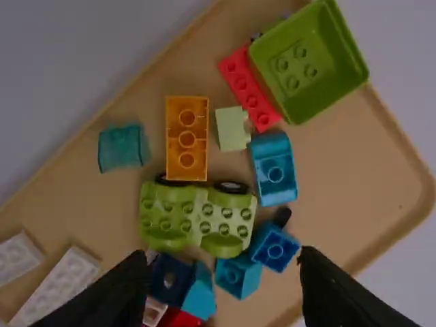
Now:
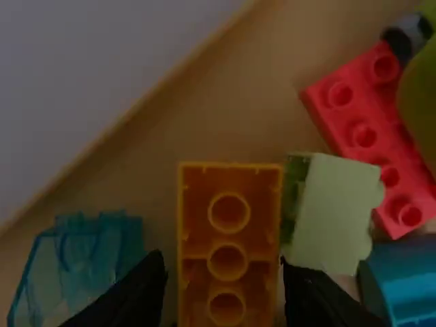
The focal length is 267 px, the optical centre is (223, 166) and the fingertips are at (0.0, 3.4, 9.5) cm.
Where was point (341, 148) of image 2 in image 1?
[233, 90]
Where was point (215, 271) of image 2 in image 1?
[182, 143]
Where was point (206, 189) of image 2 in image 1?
[178, 108]
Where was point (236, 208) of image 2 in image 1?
[191, 116]
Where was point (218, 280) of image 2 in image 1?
[183, 147]
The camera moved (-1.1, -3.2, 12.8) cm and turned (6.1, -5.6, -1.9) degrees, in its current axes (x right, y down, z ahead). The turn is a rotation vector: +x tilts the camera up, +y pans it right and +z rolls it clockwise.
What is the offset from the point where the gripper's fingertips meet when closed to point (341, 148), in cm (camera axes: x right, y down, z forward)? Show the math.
Match in image 1: (233, 90)
Lens distortion: small
Without the rotation = (233, 90) rotated by (-6.1, 5.6, 1.9) degrees = (261, 120)
Shift in x = 261 - 341 = -80 px
Pixels from centre = 261 - 223 = 38 px
Depth = (focal length * move right - pixels from centre * move ahead) / shift = (267 * (-1.1) - 38 * 12.8) / (-80) = (-293.7 - 486.4) / (-80) = -780.1 / (-80) = 9.8 cm
Right of the camera = (x - centre x) * depth / focal length = (341 - 223) * 9.8 / 267 = 4.3 cm
Down from the camera = (y - centre y) * depth / focal length = (148 - 166) * 9.8 / 267 = -0.7 cm
Offset = (right, down, depth) - fingertips = (4.3, -0.7, 9.8) - (0.0, 3.4, 9.5) = (4.3, -4.1, 0.3) cm
Between the fingers? no
